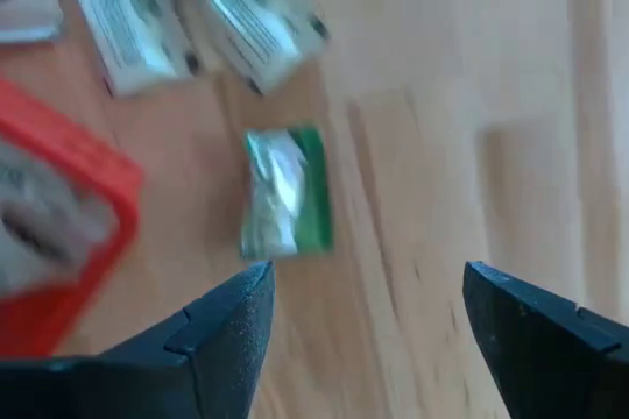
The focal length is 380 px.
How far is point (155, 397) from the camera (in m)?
0.05
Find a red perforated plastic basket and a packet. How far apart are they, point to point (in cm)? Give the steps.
Red perforated plastic basket: at (30, 320), depth ≈ 13.9 cm
Packet: at (149, 58), depth ≈ 12.1 cm
Difference in the image plane ≈ 10.4 cm
Depth difference = 13.9 − 12.1 = 1.8 cm
Distance = √(difference in the image plane² + depth difference²) = √(10.4² + 1.8²) = 10.6 cm
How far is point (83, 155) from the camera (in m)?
0.12
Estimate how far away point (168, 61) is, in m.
0.12
